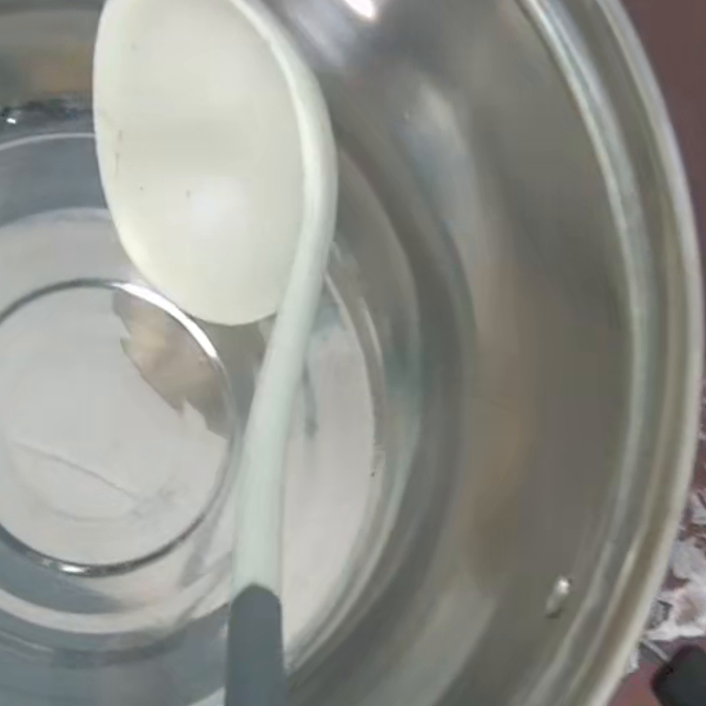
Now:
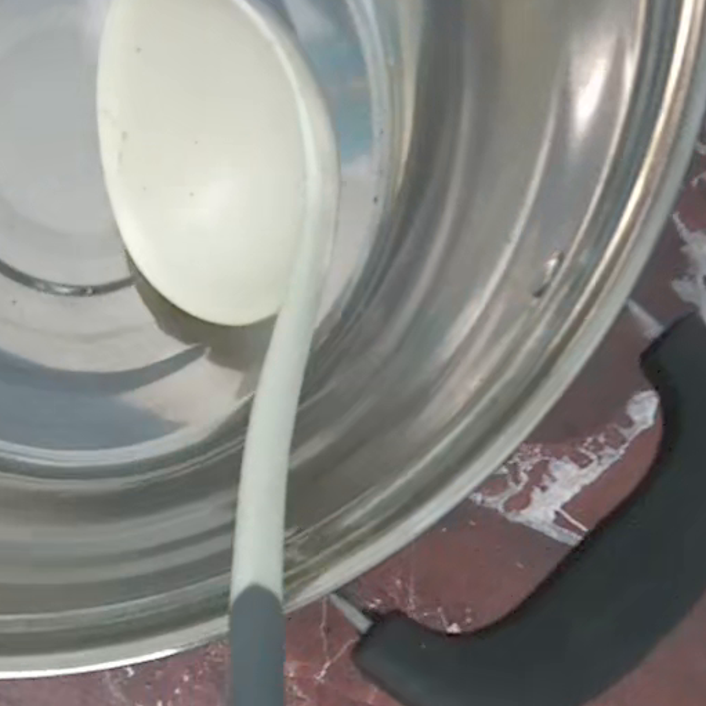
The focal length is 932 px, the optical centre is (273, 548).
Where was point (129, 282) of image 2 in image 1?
[147, 561]
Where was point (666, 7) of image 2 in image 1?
[649, 379]
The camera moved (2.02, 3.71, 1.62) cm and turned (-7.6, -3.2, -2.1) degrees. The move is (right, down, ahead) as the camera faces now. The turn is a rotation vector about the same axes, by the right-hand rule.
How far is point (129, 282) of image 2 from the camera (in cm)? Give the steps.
Same point in image 1: (147, 561)
Lens distortion: small, but non-square pixels can throw off triangulation
Depth ≈ 27.5 cm
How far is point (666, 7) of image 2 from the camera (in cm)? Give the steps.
Same point in image 1: (649, 379)
Lens distortion: small, but non-square pixels can throw off triangulation
Depth ≈ 17.2 cm
